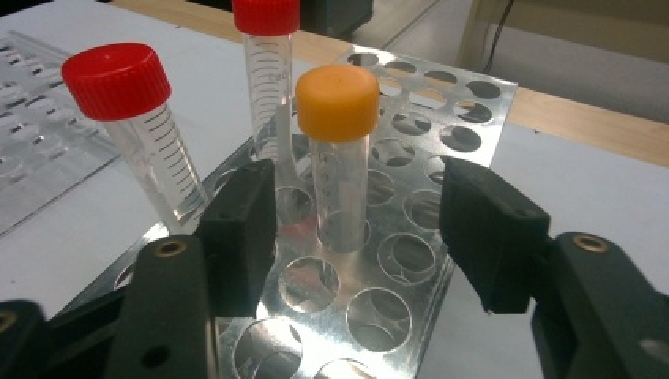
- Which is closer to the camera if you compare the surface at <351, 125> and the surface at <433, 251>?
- The surface at <351, 125>
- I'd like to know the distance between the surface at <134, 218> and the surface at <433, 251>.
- 189 mm
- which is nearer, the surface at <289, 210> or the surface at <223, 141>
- The surface at <289, 210>
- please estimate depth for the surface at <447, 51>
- 1901 mm
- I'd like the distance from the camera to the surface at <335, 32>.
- 1654 mm
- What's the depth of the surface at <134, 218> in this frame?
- 217 mm
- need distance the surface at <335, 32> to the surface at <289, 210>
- 1707 mm
